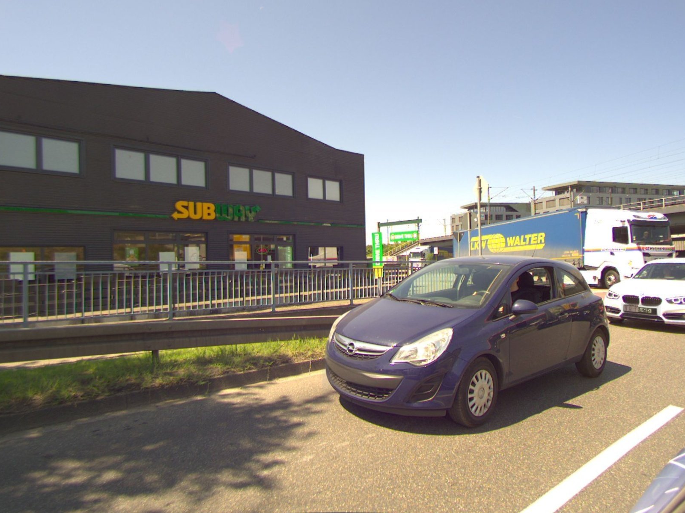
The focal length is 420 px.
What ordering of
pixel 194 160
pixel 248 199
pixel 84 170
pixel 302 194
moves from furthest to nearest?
pixel 302 194 → pixel 248 199 → pixel 194 160 → pixel 84 170

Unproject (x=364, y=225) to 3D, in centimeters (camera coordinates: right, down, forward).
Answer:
(123, -166, 2362)

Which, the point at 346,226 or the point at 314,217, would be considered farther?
the point at 346,226

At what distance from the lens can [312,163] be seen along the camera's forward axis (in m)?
21.3

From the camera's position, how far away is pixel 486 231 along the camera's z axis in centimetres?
3083

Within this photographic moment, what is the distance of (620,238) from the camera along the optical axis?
20369mm

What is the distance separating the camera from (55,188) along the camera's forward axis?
13696 mm

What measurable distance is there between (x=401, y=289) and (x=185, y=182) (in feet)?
46.0

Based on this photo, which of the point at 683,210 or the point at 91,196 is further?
the point at 683,210

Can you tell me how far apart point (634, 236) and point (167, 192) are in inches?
800

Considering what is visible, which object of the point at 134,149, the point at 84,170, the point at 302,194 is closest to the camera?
the point at 84,170

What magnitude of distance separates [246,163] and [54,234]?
25.7 ft

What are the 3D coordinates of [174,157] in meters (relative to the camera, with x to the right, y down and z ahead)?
(-6.61, -3.76, 16.65)

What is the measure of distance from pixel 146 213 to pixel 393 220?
398 inches

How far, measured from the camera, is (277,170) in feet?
65.2

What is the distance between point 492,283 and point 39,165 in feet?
48.4

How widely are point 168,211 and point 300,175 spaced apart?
6.81 meters

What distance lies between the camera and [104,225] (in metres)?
14.7

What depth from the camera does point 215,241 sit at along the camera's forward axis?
1759 cm

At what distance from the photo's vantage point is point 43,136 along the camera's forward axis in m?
13.5

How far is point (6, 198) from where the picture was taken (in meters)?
12.8

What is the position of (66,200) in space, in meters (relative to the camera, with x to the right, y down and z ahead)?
(-9.10, -1.77, 13.96)
